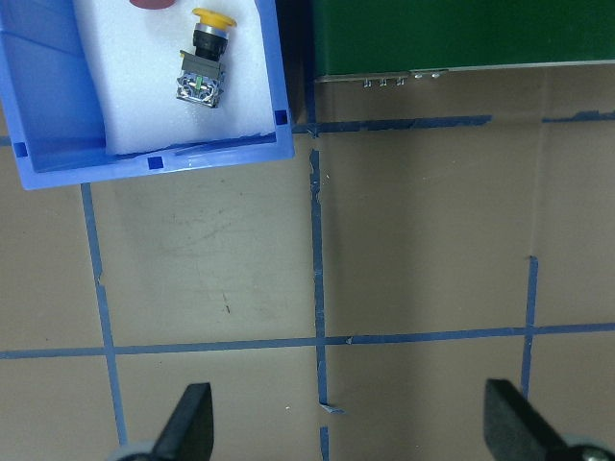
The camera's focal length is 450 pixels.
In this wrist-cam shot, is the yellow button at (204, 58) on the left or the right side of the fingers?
left

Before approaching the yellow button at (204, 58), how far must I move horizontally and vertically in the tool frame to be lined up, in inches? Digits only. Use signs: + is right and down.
(-4.2, -7.2)

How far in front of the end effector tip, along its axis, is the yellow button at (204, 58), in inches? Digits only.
9.8

